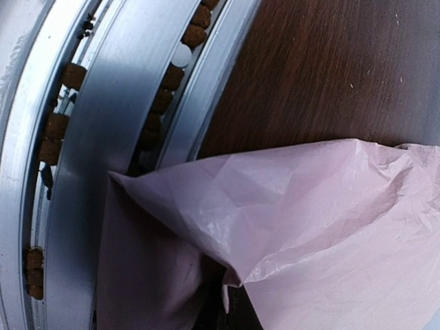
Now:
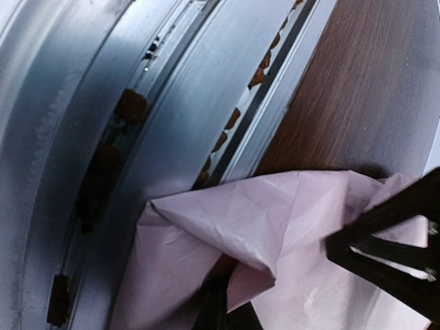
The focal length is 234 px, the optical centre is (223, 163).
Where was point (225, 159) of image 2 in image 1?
[169, 116]
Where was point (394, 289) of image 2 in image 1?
moved
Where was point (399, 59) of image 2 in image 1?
[384, 15]
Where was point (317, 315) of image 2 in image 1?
[329, 300]
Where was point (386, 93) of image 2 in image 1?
[374, 49]
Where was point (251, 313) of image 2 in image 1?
on the gripper
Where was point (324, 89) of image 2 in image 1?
[282, 41]
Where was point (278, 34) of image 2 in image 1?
out of view
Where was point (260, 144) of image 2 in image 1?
[206, 98]
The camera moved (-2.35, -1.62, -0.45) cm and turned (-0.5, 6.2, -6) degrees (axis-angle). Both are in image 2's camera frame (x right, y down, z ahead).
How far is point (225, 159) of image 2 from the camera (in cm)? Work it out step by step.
In image 1: (169, 116)
Lens distortion: small
Without the rotation = (169, 116) rotated by (0.5, -6.2, 6) degrees = (147, 105)
Parallax in x = 147 − 225 = -78 px
Pixels from centre = 147 − 223 = -76 px
Depth = (focal length × move right − pixels from centre × move ahead) ÷ parallax = (234 × (-2.35) − (-76) × (-0.45)) ÷ (-78) = (-549.9 − 34.2) ÷ (-78) = -584.1 ÷ (-78) = 7.5 cm
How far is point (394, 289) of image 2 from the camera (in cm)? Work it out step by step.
In image 1: it moved, so can't triangulate
Estimated depth ≈ 7.6 cm
